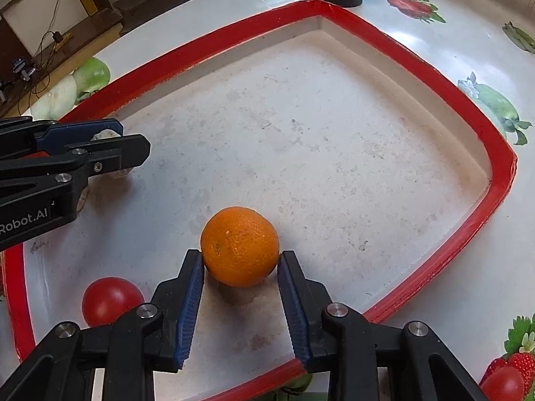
- Which side of the orange at [240, 246], left or right as the camera sees it, would you poke so that it slides closer to the red tomato at [111, 300]?
= right
- Drawing a vertical line through the red tomato at [111, 300], how many of the orange at [240, 246] and the red tomato at [111, 300] lie strictly to its right in the picture: none or one?
= one
